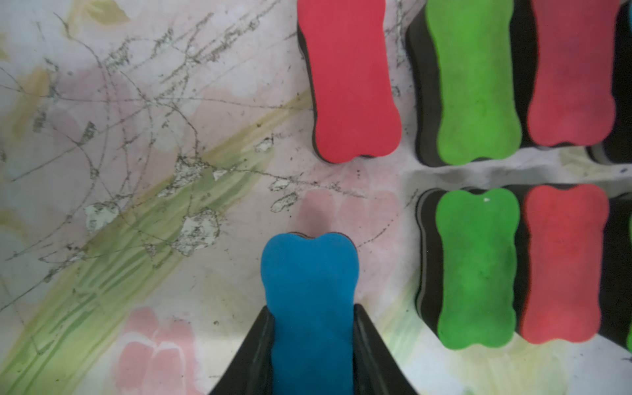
Operator: Find the distance between the blue eraser @ (x=309, y=308) and the camera. [mm] Answer in a sentence.
Robot: In camera coordinates, the blue eraser @ (x=309, y=308) has a depth of 83 mm.
Operator: Quick sanity check: pixel (x=441, y=200) more than 50 mm out from the camera? True or false?
Robot: True
Operator: I need to know: is pixel (x=448, y=251) over 200 mm from the camera? True or false?
Robot: False
Operator: How far off is pixel (x=219, y=139) from whoever took this picture, in mm? Tell me briefly.
Robot: The distance from the camera to pixel (x=219, y=139) is 116 mm.
Operator: Estimate the distance from the camera to the green eraser @ (x=477, y=270). [mm] Answer in a sentence.
Robot: In this image, the depth of the green eraser @ (x=477, y=270) is roughly 105 mm.
Operator: Say how far the green eraser @ (x=477, y=270) is from the blue eraser @ (x=309, y=308). [mm] Answer in a sentence.
Robot: The green eraser @ (x=477, y=270) and the blue eraser @ (x=309, y=308) sit about 82 mm from each other.
Operator: Give an estimate of the distance between pixel (x=124, y=169) and pixel (x=219, y=139). [mm] Tell me briefly.
Robot: The distance separating pixel (x=124, y=169) and pixel (x=219, y=139) is roughly 52 mm.
